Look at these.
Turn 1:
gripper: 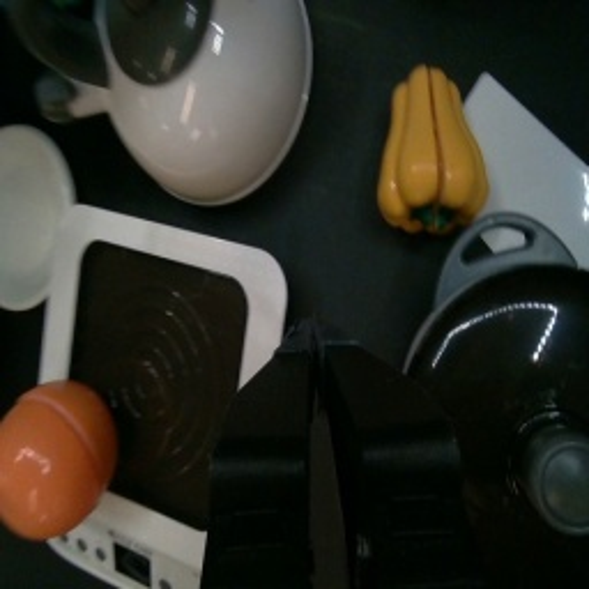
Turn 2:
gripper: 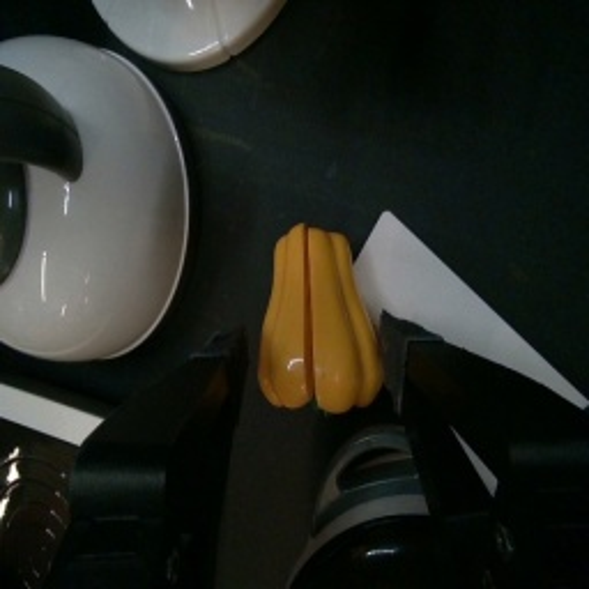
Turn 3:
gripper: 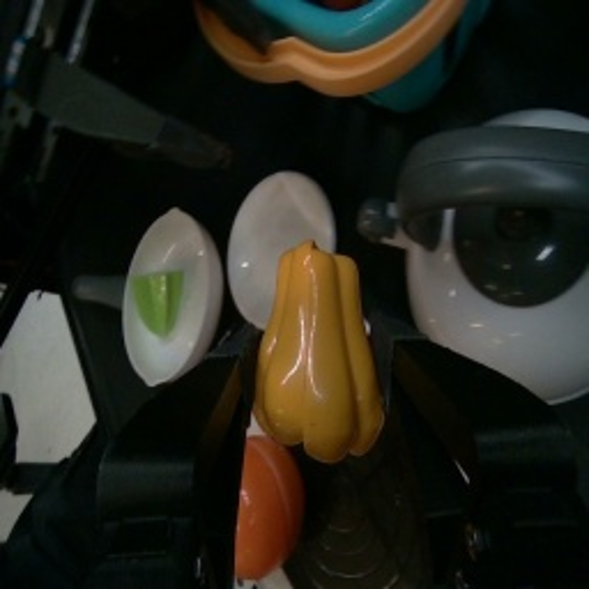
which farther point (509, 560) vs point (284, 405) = point (284, 405)
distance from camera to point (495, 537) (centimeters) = 7
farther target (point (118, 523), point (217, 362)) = point (217, 362)
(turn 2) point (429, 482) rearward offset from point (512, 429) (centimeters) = 3
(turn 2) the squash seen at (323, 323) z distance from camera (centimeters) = 14
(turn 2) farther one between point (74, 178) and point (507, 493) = point (74, 178)
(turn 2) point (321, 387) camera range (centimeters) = 14
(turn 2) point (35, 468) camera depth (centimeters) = 20
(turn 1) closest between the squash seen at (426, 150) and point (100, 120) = squash seen at (426, 150)
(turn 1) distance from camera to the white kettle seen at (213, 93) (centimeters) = 17
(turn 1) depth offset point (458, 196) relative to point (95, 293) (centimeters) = -5
